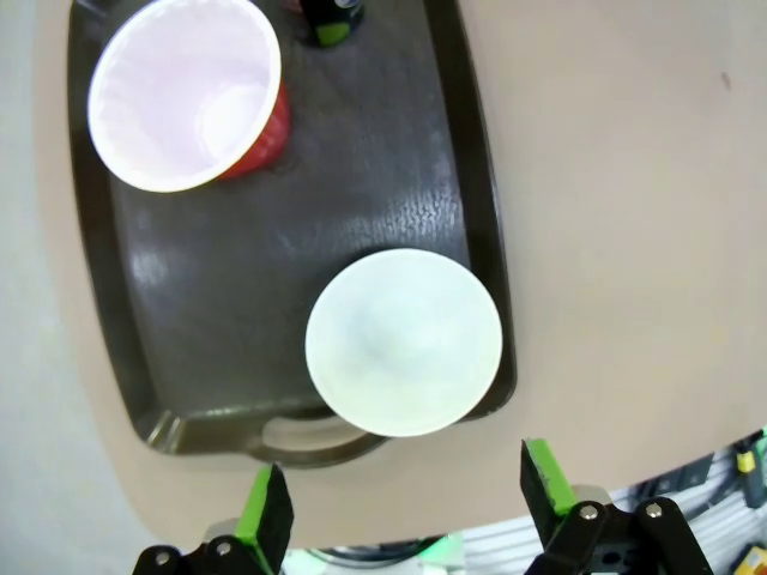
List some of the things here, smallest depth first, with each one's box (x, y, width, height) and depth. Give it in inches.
red plastic cup: [89, 0, 201, 193]; 9.3 in
white bowl: [306, 249, 196, 187]; 9.8 in
black serving tray: [68, 0, 447, 467]; 11.5 in

